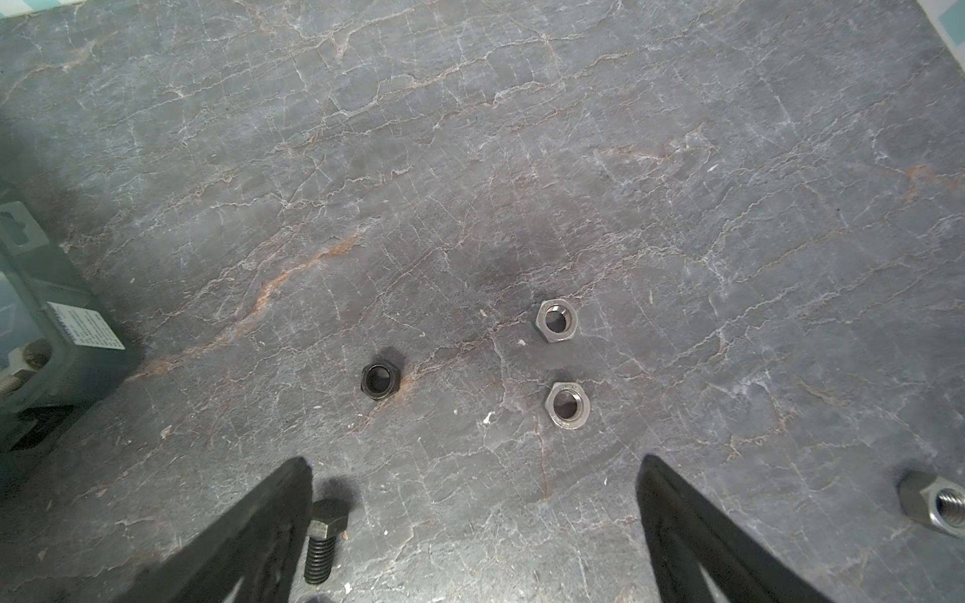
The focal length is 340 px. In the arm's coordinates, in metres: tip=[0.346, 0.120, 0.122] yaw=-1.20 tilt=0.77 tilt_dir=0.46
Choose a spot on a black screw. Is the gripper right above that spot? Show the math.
Black screw: pixel (329, 511)
Going straight down, the gripper lands at: (486, 439)
Gap right in the image ≈ -0.085 m
Gap up in the image ≈ -0.034 m
Image right, in the arm's axes = (cos(yaw), sin(yaw)) = (cos(-1.20), sin(-1.20)) = (0.362, -0.932)
Image up, in the arm's axes = (-sin(yaw), cos(yaw)) = (0.932, 0.362)
Move = gap right × image right + gap up × image up = -0.085 × (0.362, -0.932) + (-0.034) × (0.932, 0.362) = (-0.062, 0.067) m
Goal = tip + move = (0.346, 0.120) + (-0.062, 0.067) = (0.284, 0.187) m
Distance to move = √((-0.062)² + 0.067²) = 0.091 m
Lined up (within 0.02 m)? 0.091 ≥ 0.02, so no
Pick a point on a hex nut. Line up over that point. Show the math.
Hex nut: pixel (568, 411)
Going straight down, the gripper lands at: (486, 439)
Gap right in the image ≈ 0.048 m
Gap up in the image ≈ 0.015 m
Image right, in the arm's axes = (cos(yaw), sin(yaw)) = (cos(-1.20), sin(-1.20)) = (0.362, -0.932)
Image up, in the arm's axes = (-sin(yaw), cos(yaw)) = (0.932, 0.362)
Move = gap right × image right + gap up × image up = 0.048 × (0.362, -0.932) + 0.015 × (0.932, 0.362) = (0.031, -0.039) m
Goal = tip + move = (0.346, 0.120) + (0.031, -0.039) = (0.377, 0.081) m
Distance to move = √(0.031² + (-0.039)²) = 0.050 m
Already lined up (within 0.02 m)? 0.050 ≥ 0.02, so no
